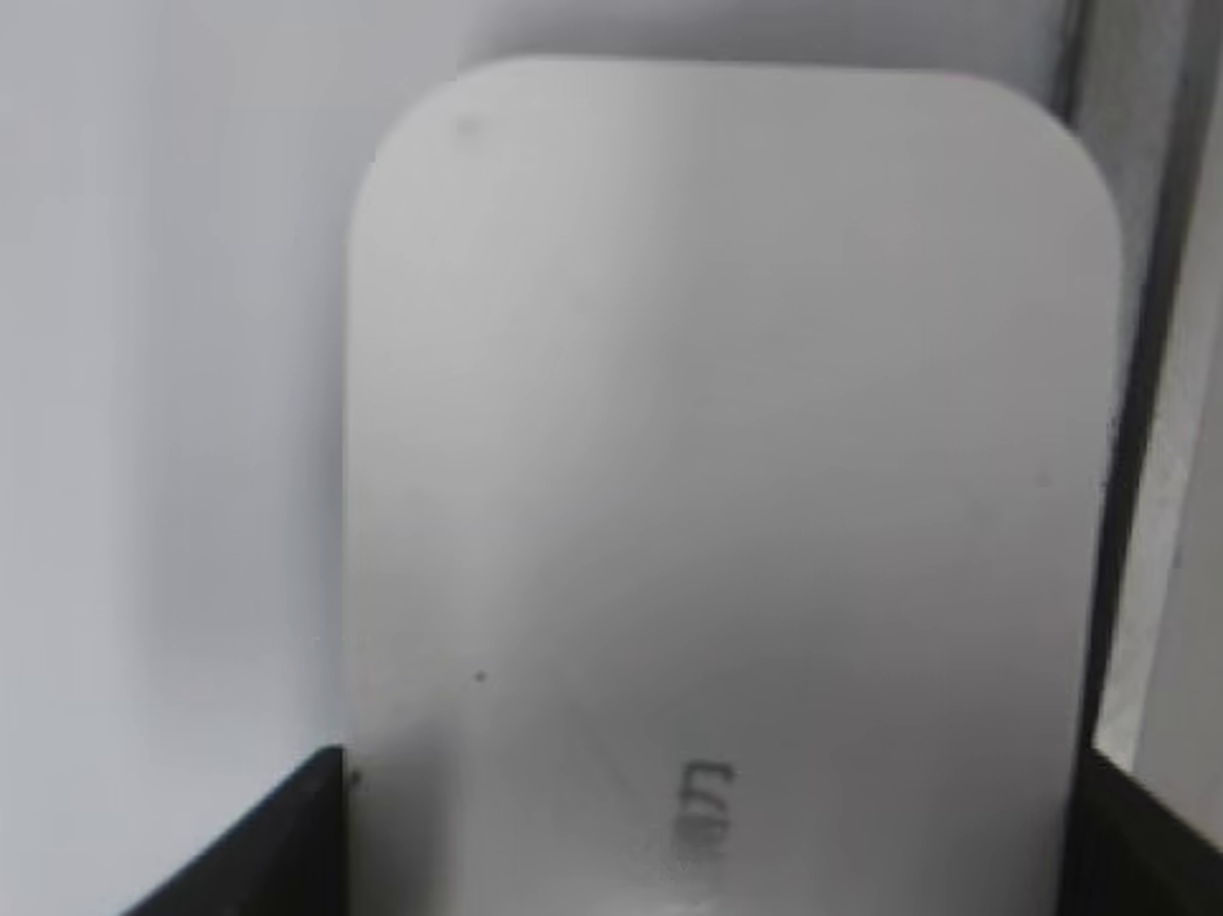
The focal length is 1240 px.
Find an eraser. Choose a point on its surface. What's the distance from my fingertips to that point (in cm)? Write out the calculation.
Where the fingertips would meet: at (694, 824), depth ≈ 12.1 cm
Eraser: at (716, 508), depth ≈ 9.7 cm
Forward = object depth - fingertip depth = 9.7 - 12.1 = -2.4 cm
Right of the fingertips ≈ 0.2 cm
Down from the fingertips ≈ -3.0 cm
Straight-line distance = √(forward² + right² + down²) = √((-2.4)² + 0.2² + (-3.0)²) = 3.8 cm
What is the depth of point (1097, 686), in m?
0.14
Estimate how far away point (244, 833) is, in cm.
9.7
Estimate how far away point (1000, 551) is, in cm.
9.7
